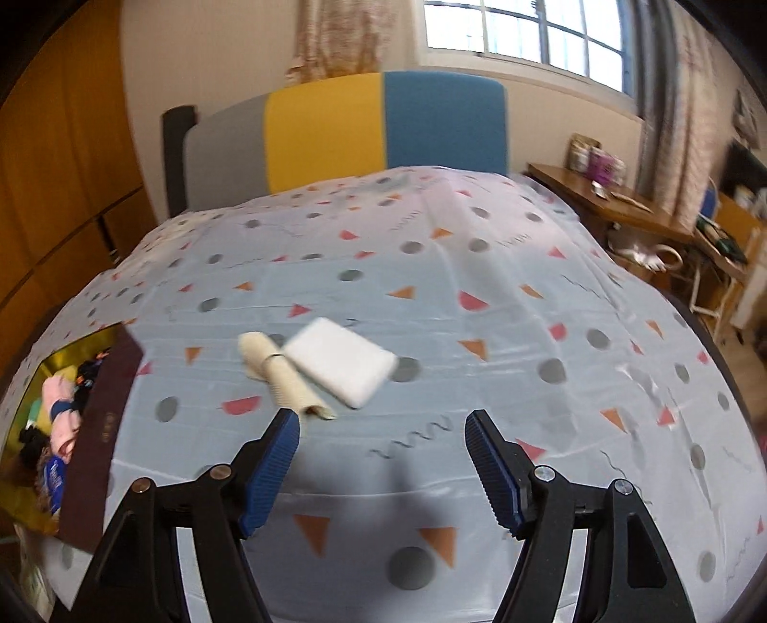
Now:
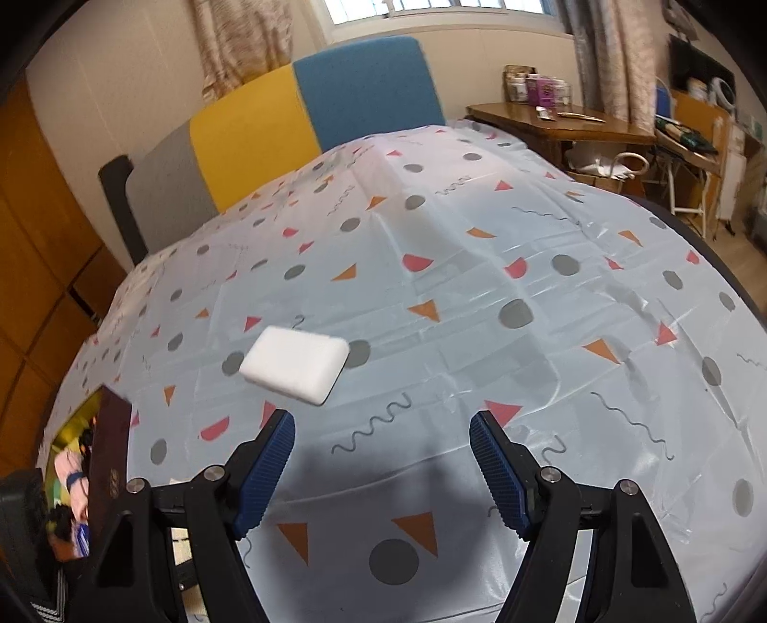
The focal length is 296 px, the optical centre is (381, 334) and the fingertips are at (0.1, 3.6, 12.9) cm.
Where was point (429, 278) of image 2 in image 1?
[481, 319]
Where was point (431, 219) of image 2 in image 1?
[491, 266]
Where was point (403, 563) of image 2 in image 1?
[420, 572]
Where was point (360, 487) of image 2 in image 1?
[392, 493]
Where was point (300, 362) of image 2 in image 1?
[348, 362]
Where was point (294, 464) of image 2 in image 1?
[324, 460]
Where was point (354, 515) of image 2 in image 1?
[381, 519]
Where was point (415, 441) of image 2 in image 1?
[450, 461]
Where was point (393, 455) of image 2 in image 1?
[427, 470]
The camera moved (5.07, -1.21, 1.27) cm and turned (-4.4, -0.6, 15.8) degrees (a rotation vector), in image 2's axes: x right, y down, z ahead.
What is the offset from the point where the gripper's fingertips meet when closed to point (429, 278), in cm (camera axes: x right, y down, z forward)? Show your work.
In image 1: (481, 319)
Lens distortion: too large to triangulate
Estimated depth ≈ 28.1 cm
Right of the camera ≈ 4.6 cm
Down from the camera ≈ -5.5 cm
From the fingertips = (right, down, depth) − fingertips = (4.6, -5.5, 28.1) − (0.1, 3.6, 12.9) = (4.5, -9.1, 15.2) cm
Would the fingertips close on that exact spot? no
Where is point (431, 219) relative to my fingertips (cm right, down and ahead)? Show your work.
In image 1: (491, 266)
Lens distortion: too large to triangulate
Estimated depth ≈ 31.6 cm
Right of the camera ≈ 5.6 cm
Down from the camera ≈ -13.1 cm
From the fingertips = (right, down, depth) − fingertips = (5.6, -13.1, 31.6) − (0.1, 3.6, 12.9) = (5.5, -16.7, 18.7) cm
Would the fingertips close on that exact spot? no
